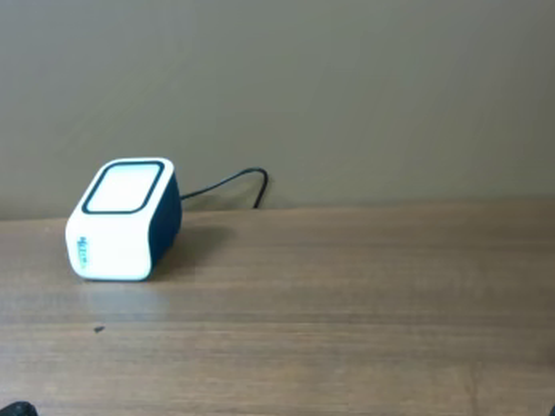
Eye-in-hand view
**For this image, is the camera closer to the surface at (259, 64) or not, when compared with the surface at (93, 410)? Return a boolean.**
False

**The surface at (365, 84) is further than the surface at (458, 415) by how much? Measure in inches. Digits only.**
10

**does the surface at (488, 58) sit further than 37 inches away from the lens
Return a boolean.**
False

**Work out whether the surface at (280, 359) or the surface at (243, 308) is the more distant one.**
surface at (243, 308)

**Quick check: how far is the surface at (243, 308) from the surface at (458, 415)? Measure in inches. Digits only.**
8

